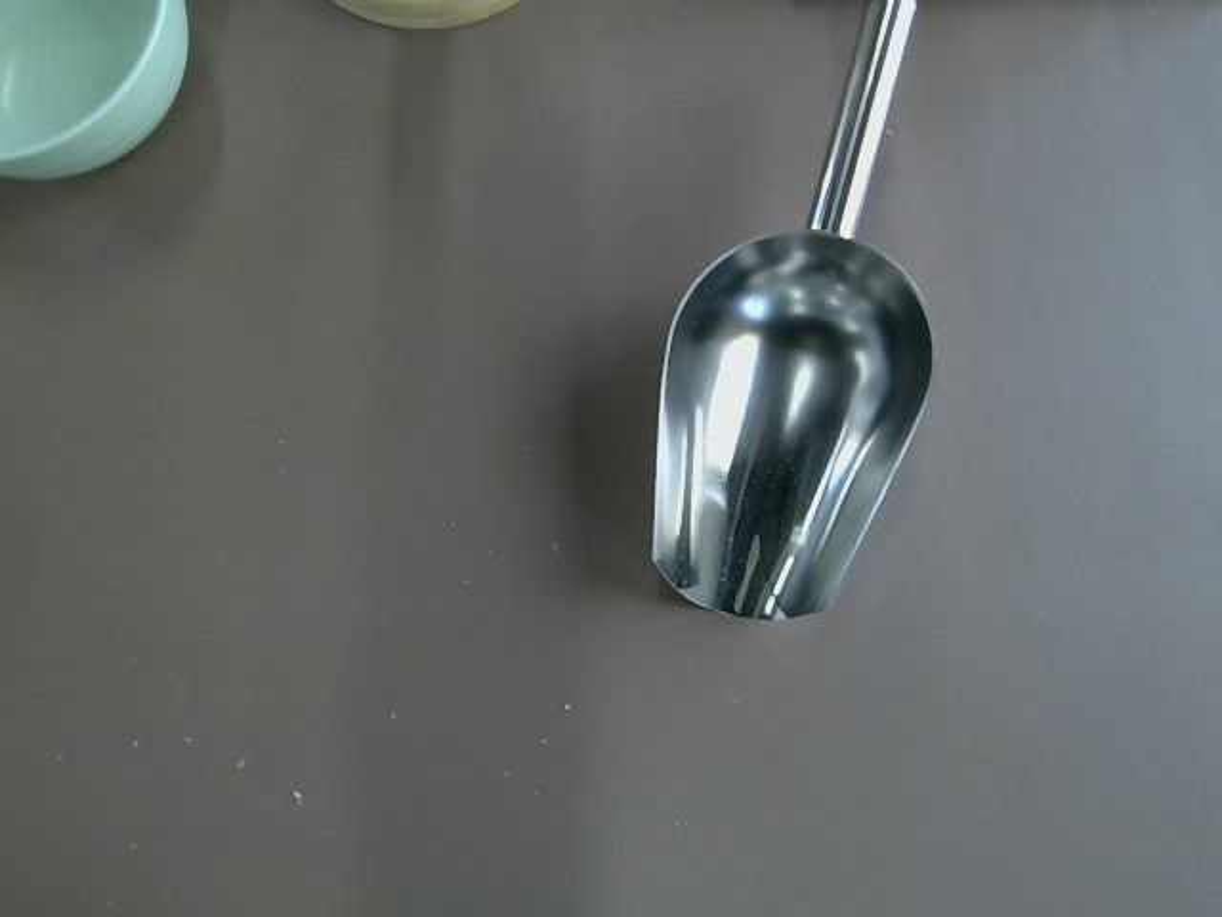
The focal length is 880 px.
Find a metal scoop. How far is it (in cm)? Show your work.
Position in the image: (793, 449)
Opposite edges: (683, 299), (927, 316)
Span in pixels = √((927 - 683)² + (316 - 299)²) = 245 px
Physical span ≈ 8.9 cm
Distance = focal length × physical span / span in pixels = 880 × 8.9 / 245 = 32.0 cm
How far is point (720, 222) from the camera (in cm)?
37.7
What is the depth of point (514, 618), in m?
0.357
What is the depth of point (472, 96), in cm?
39.4
